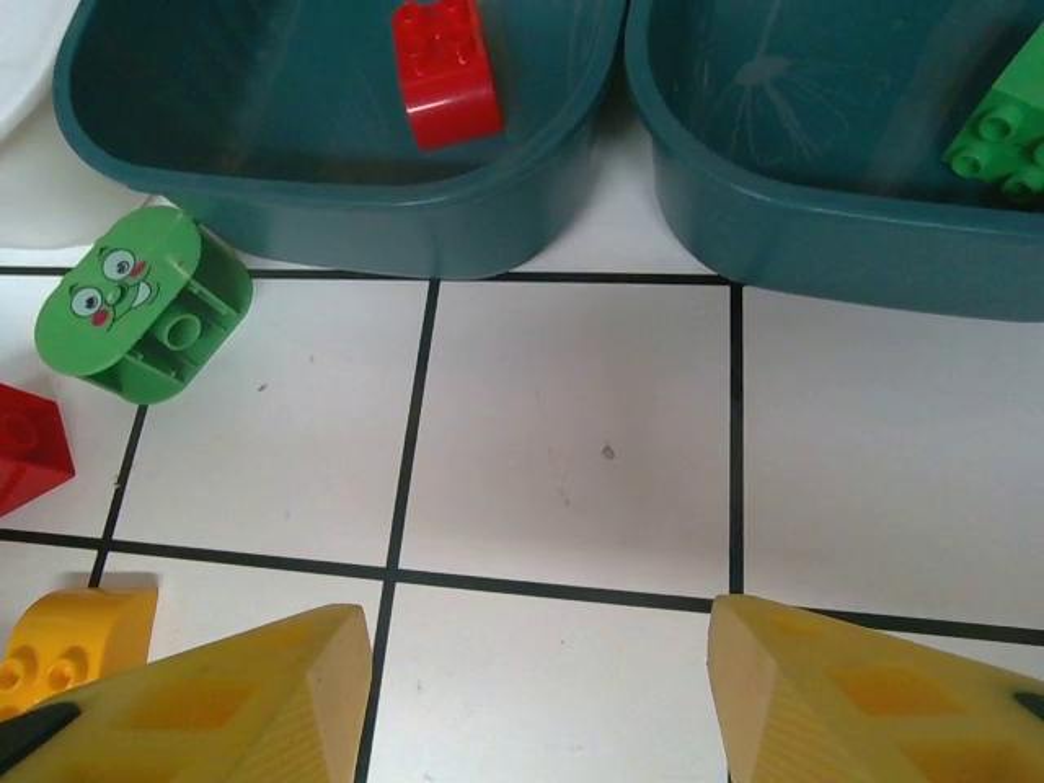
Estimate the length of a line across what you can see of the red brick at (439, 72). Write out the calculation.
Physical span ≈ 3.1 cm
Edges: (400, 81), (488, 62)
Apparent span = √((488 − 400)² + (81 − 62)²) = 90 px
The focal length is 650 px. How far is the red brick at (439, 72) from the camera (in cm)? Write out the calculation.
Depth = focal length × physical span ÷ apparent span = 650 × 3.1 ÷ 90 = 22.4 cm
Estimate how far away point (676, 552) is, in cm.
18.3
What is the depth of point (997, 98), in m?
0.18
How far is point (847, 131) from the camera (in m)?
0.21
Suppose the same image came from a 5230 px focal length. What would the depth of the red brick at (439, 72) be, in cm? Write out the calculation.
Depth = focal length × physical span ÷ apparent span = 5230 × 3.1 ÷ 90 = 180.1 cm
